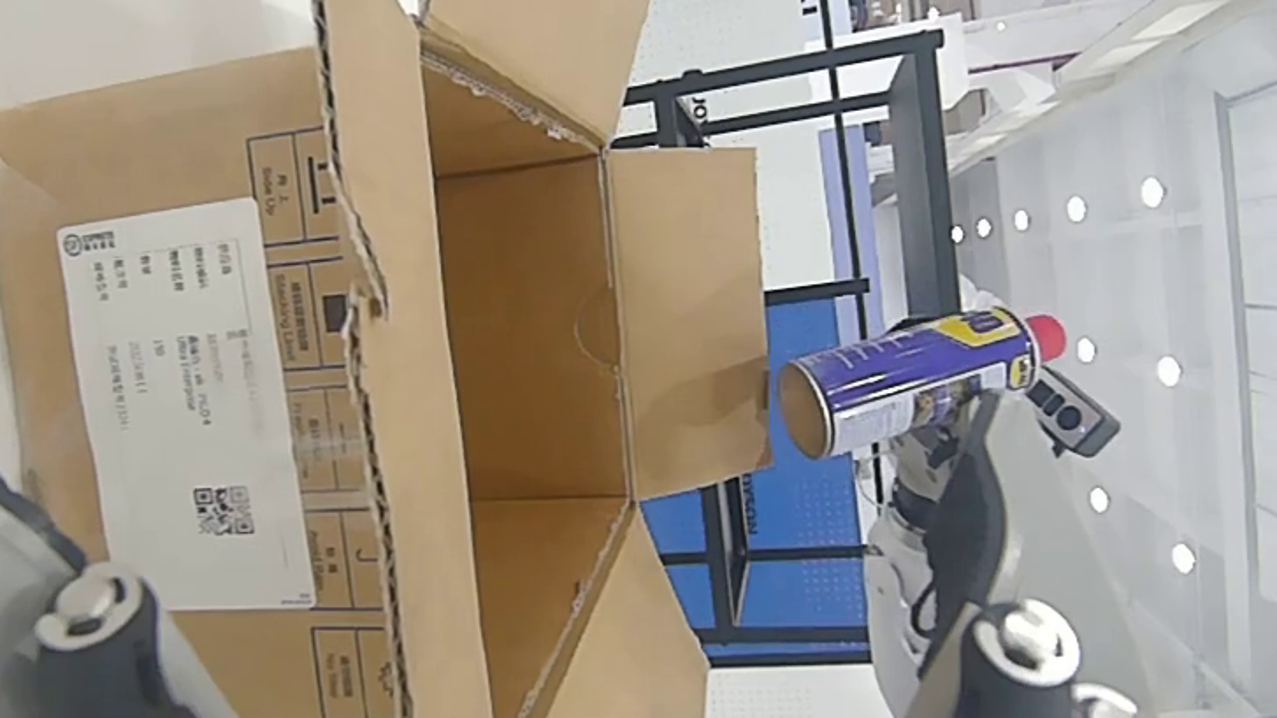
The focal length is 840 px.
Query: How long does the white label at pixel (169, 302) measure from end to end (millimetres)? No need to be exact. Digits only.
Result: 128
